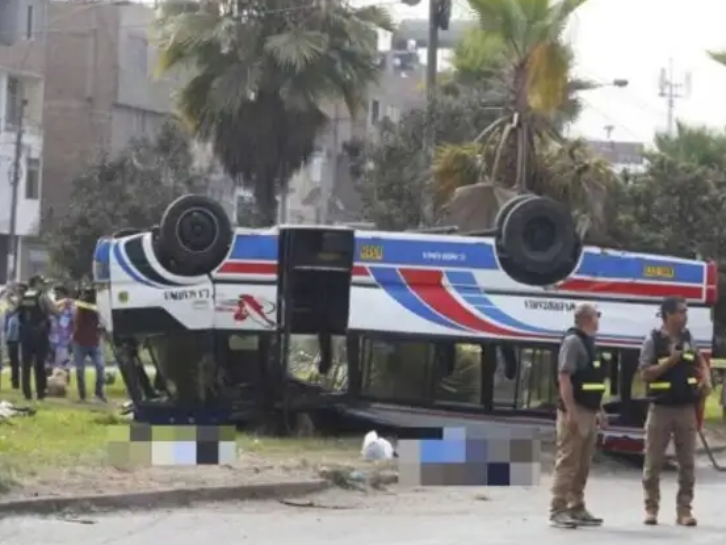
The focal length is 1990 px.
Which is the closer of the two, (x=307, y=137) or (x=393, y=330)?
(x=393, y=330)

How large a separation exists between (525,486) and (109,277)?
5.95 m

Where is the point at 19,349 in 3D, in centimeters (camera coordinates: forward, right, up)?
(2909, -501, -113)

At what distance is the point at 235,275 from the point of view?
22.0 metres

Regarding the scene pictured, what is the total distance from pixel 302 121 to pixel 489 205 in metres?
10.1

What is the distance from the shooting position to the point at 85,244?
46191mm

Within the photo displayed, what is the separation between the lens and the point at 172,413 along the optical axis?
2216 cm

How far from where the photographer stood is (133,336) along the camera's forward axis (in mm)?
22283

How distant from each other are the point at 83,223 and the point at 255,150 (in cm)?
1176

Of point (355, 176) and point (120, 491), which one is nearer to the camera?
point (120, 491)

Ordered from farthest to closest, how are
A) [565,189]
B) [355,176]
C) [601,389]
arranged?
1. [355,176]
2. [565,189]
3. [601,389]

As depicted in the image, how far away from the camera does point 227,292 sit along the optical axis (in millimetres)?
21963

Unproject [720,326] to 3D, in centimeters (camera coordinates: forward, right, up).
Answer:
(3456, 620, -93)

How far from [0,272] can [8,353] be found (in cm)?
3683

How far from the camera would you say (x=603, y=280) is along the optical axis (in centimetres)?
2211

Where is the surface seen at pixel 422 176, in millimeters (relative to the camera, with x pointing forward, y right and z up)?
(35177, 1043, 1691)

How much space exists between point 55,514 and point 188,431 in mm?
3487

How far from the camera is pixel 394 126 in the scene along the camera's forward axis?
147ft

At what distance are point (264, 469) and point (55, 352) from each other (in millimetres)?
12727

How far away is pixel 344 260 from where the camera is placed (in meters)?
22.1

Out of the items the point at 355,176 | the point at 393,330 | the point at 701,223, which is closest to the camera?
the point at 393,330

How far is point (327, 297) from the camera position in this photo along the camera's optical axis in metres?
22.4

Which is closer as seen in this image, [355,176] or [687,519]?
[687,519]
